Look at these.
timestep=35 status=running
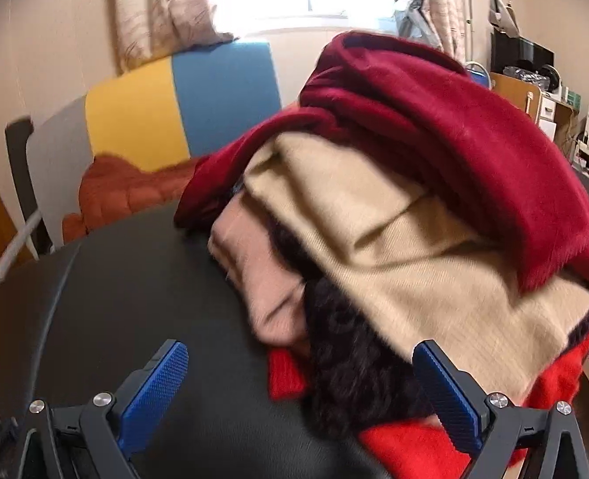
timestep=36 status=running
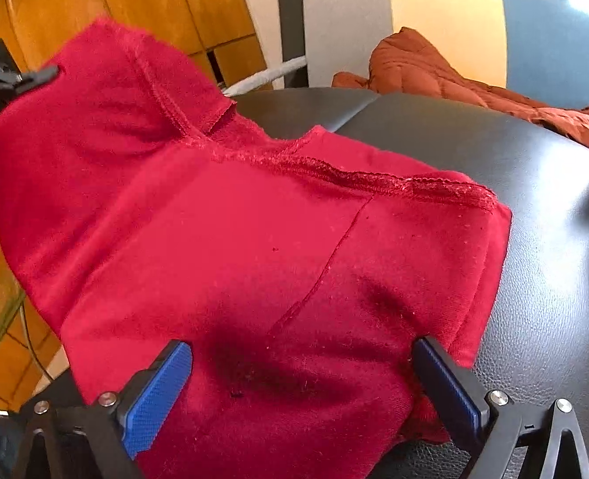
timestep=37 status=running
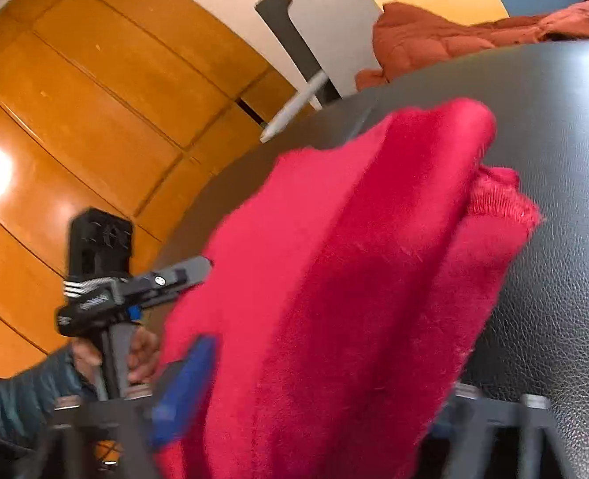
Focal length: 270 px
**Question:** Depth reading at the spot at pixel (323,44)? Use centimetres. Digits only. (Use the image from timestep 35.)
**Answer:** 109.6

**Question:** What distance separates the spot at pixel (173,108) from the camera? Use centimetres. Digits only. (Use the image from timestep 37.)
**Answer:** 108.4

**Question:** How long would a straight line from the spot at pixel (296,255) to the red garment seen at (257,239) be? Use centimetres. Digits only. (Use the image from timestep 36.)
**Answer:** 2.5

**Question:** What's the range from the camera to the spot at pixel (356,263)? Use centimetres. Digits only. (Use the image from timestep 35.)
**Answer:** 18.7

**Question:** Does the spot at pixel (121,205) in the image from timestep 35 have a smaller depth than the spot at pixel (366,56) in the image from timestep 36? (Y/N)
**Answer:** Y

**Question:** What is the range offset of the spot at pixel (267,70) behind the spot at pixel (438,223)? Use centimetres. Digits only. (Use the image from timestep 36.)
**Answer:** 70.5

